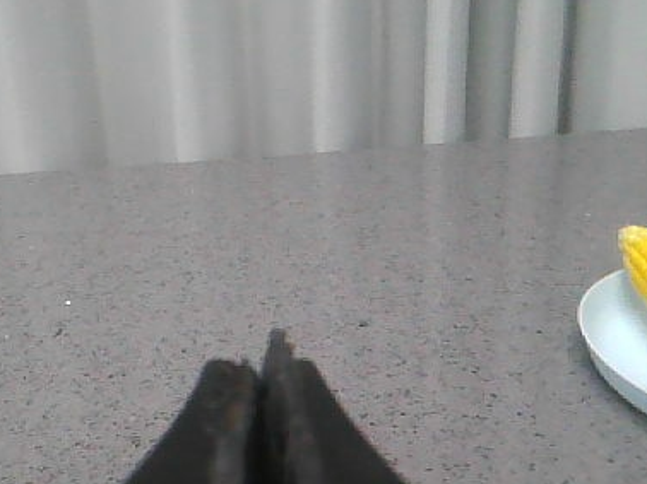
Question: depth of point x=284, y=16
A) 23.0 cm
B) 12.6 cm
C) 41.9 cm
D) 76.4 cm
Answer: D

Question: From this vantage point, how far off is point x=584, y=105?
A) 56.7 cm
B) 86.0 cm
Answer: B

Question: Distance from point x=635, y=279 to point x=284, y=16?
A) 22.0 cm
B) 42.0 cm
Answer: B

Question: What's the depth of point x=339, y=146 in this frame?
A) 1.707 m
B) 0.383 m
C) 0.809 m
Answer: C

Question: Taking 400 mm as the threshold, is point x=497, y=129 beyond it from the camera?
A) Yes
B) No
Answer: A

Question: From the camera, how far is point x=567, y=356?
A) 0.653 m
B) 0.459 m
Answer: B

